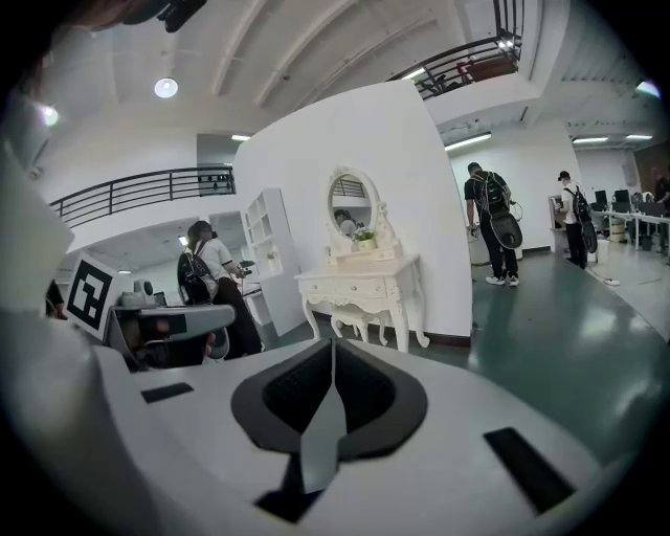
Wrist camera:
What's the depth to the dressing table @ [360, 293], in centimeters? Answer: That's 92.9 centimeters.
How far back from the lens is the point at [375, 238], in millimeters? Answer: 1195 millimeters.
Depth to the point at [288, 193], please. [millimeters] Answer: It's roughly 1910 millimeters from the lens.
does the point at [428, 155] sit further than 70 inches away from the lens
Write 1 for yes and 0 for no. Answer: 0
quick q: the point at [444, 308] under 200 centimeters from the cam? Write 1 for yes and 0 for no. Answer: 1
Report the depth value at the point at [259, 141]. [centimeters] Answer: About 216.3 centimeters from the camera.
